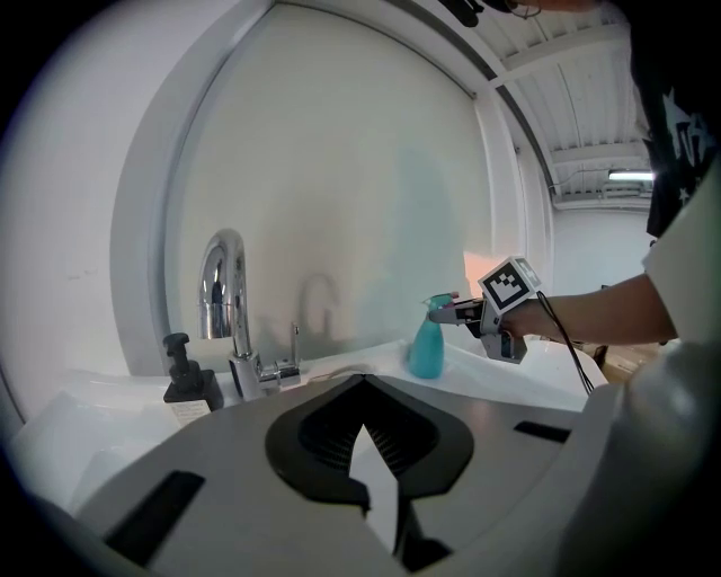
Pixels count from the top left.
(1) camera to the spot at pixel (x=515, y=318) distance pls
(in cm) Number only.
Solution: 22.3
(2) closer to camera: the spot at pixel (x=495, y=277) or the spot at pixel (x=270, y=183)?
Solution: spot at pixel (x=495, y=277)
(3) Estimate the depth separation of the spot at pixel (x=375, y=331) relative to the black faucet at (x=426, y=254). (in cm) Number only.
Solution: Not in the image.
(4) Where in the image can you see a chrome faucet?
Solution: (x=227, y=305)
